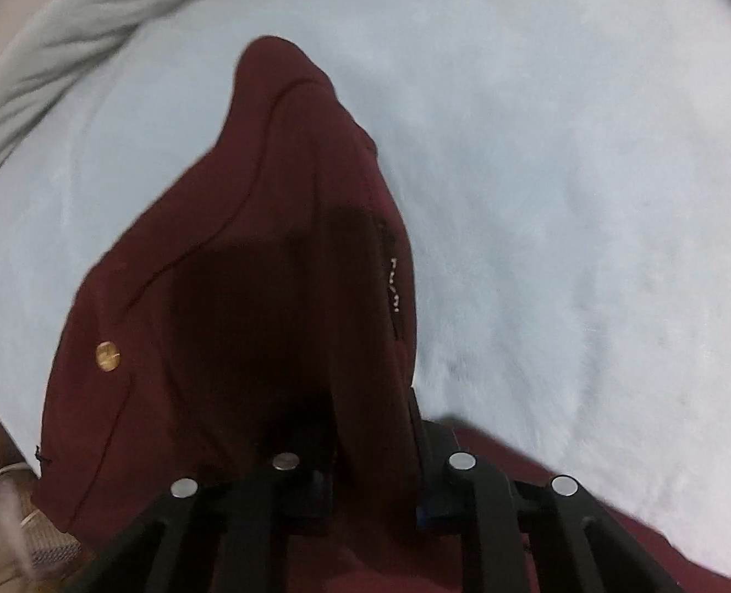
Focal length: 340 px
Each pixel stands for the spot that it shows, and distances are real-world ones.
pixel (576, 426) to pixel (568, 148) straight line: 0.17m
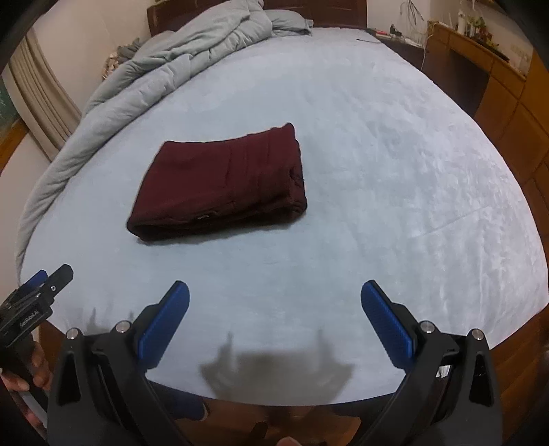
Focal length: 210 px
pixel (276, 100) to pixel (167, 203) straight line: 0.42m
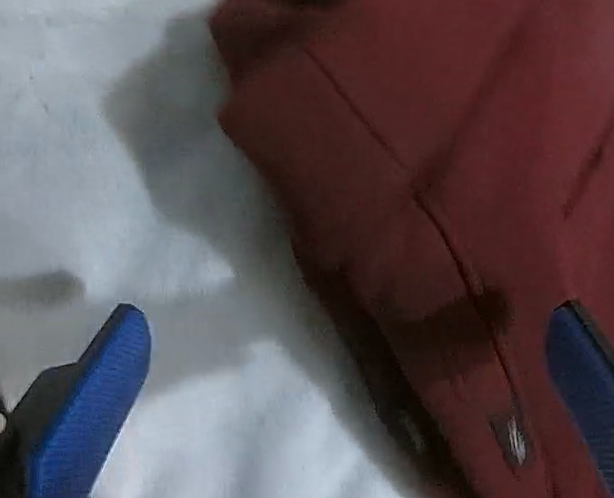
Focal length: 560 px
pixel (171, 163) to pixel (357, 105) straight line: 0.05m
